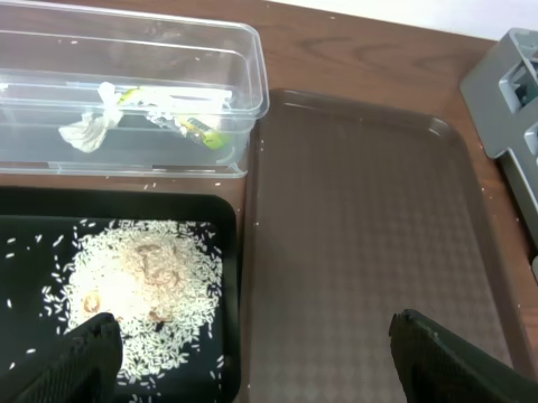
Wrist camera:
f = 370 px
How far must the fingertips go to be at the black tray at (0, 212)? 34.4 cm.
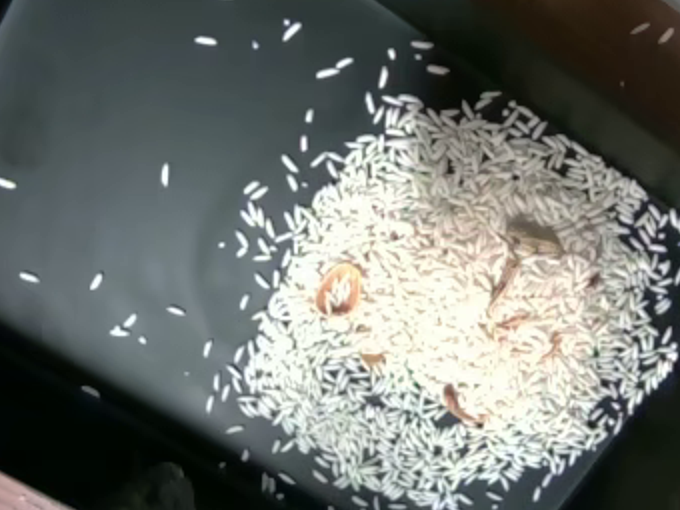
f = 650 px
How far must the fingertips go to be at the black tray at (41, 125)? 18.4 cm.
